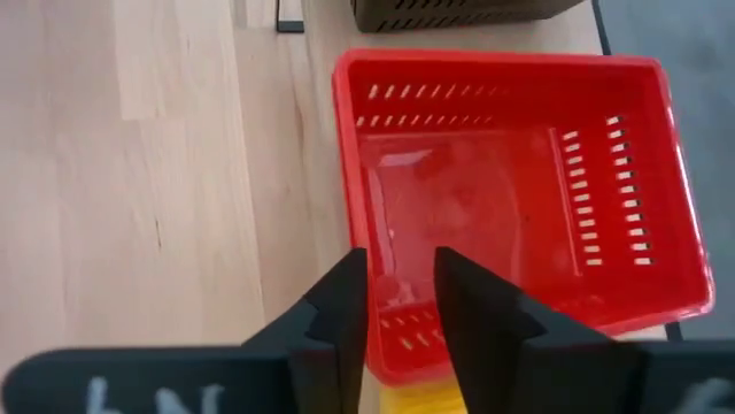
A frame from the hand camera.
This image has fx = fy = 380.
Operator question: is the red basket seen at (518, 197) on the right of the gripper? Write 1 for yes and 0 for no.
1
